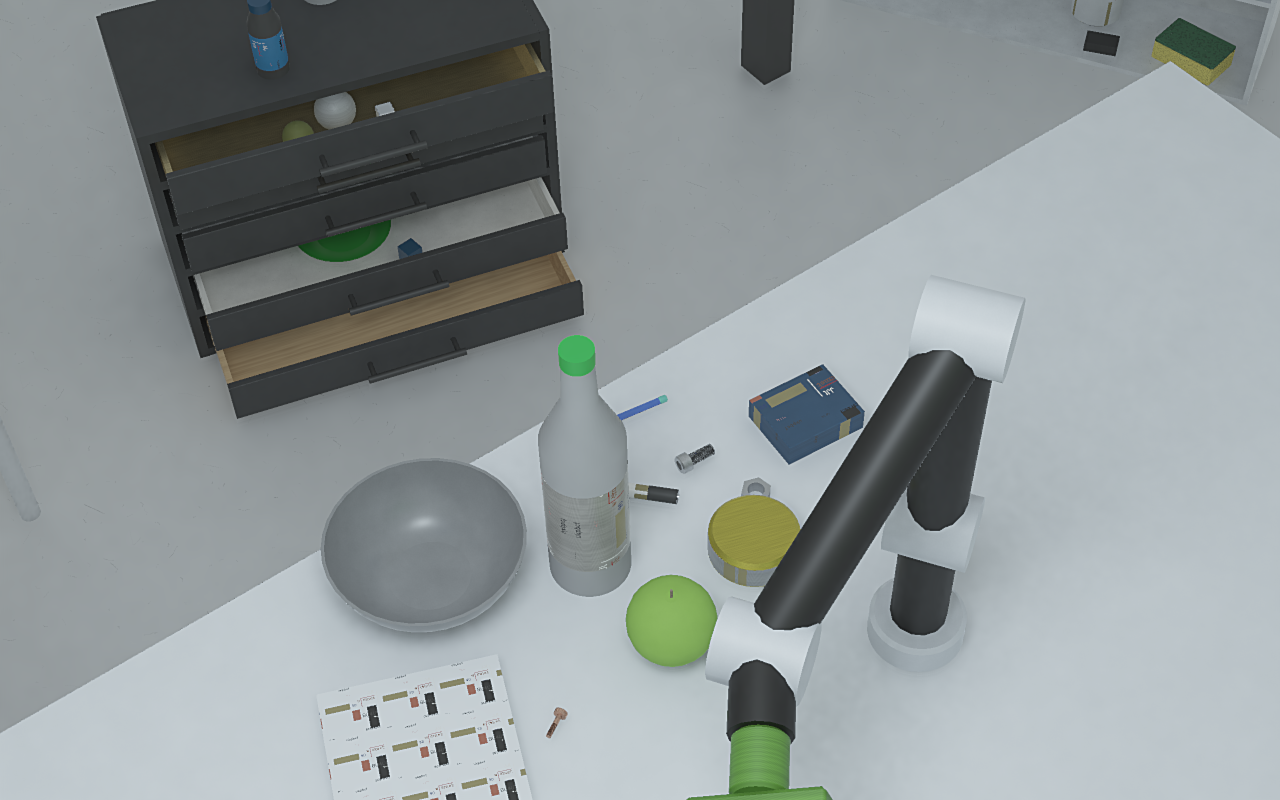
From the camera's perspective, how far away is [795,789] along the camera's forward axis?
138.0 centimetres

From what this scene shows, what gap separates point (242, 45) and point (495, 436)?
0.645 m

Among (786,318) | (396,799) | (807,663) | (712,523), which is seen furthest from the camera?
(786,318)

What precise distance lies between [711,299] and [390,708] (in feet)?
4.477

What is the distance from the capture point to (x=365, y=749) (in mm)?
1664

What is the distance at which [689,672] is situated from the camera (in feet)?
5.667

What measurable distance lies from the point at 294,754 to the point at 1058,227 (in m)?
0.970

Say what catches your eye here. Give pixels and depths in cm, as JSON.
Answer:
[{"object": "battery", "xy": [653, 493], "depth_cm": 183.8}, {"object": "bolt", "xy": [693, 458], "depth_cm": 186.3}]

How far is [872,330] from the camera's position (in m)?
1.981

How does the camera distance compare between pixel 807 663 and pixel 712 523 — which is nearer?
pixel 807 663

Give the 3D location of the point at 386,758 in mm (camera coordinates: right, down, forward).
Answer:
(-216, 305, 1658)

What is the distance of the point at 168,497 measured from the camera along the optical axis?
272.6 centimetres

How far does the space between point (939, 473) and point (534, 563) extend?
1.442ft

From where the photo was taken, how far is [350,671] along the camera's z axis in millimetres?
1734

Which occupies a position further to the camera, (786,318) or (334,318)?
(334,318)

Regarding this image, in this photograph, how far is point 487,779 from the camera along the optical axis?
164.3 cm

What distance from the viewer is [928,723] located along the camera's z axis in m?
1.690

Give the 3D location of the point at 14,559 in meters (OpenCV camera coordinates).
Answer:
(-0.855, 0.218, 2.663)
